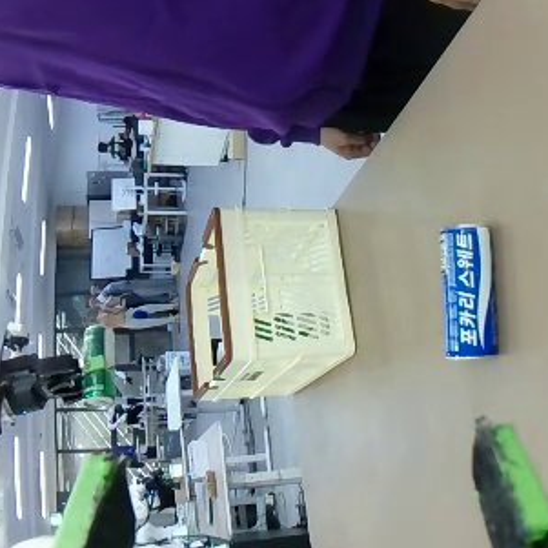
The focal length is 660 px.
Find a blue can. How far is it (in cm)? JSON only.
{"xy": [465, 244], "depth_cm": 58.7}
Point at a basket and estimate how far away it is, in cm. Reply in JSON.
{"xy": [270, 326], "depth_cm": 81.5}
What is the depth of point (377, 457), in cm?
83.2
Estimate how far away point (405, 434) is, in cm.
75.8
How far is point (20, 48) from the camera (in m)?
0.688
